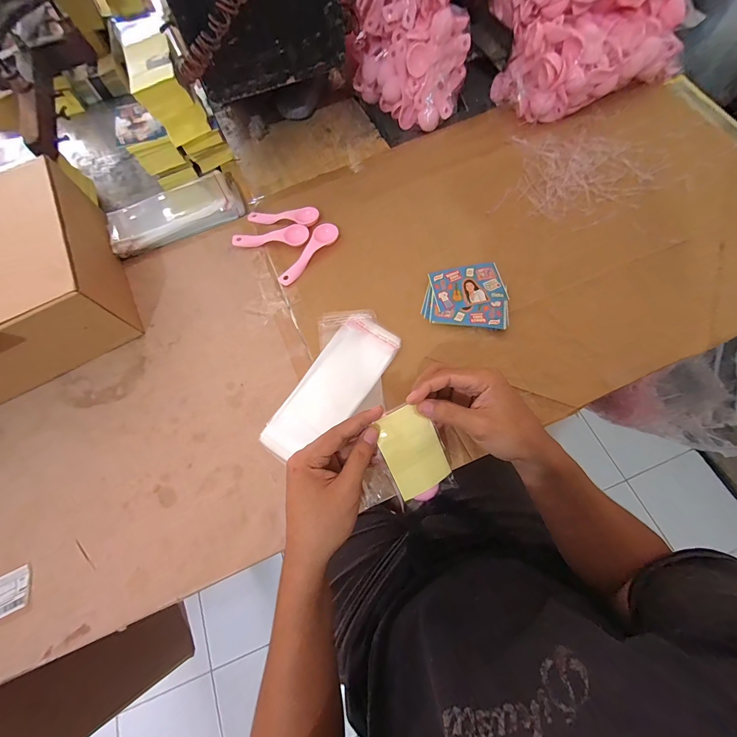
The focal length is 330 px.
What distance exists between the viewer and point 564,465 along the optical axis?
1.092 ft

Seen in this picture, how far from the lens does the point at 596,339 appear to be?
413mm

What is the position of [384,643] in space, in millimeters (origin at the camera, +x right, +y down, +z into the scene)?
(19, 323, 385)

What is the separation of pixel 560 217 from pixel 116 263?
64.1 centimetres

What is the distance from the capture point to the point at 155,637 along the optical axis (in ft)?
1.978

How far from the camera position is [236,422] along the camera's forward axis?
38.6cm

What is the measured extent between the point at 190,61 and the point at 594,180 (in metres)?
0.560

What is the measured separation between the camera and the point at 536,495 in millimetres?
369

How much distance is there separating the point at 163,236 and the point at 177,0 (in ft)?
0.877

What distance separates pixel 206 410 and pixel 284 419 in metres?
0.101

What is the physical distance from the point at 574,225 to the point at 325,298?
361mm

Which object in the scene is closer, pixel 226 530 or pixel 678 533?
pixel 226 530

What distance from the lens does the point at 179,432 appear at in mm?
390

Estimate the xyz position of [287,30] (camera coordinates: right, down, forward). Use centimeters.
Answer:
(-10.3, -43.2, 41.7)

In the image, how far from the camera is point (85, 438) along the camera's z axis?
0.392 m

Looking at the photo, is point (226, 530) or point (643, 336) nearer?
point (226, 530)

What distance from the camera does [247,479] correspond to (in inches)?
14.33

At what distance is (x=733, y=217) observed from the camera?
0.443 m

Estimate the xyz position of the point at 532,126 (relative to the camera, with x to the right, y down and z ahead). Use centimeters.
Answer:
(26.6, -39.0, 52.8)

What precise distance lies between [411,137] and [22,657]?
32.40 inches

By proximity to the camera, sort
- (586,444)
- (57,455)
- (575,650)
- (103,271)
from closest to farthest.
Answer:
(575,650) < (57,455) < (103,271) < (586,444)

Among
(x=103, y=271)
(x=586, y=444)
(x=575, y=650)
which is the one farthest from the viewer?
(x=586, y=444)
